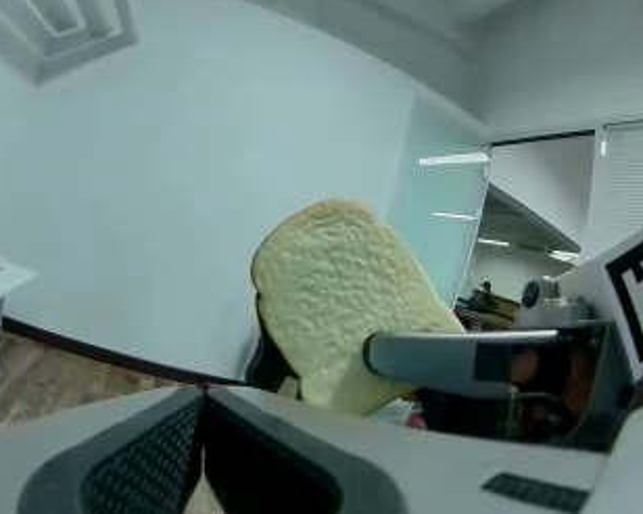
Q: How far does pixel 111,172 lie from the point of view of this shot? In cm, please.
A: 142.2 cm
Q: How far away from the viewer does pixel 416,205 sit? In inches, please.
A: 90.6 in
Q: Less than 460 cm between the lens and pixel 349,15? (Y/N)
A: Y
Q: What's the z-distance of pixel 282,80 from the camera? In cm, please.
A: 175.1 cm
